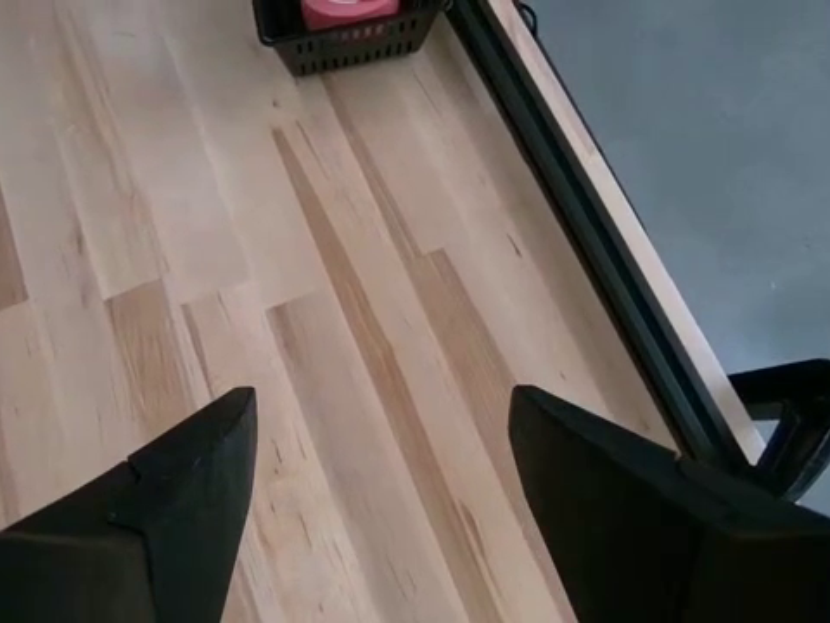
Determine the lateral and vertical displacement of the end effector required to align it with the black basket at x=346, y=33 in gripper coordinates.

Left: 0.006 m / up: 0.094 m

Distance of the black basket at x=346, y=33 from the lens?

Around 0.330 m

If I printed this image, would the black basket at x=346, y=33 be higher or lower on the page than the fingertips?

Higher

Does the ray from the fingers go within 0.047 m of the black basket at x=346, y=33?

No

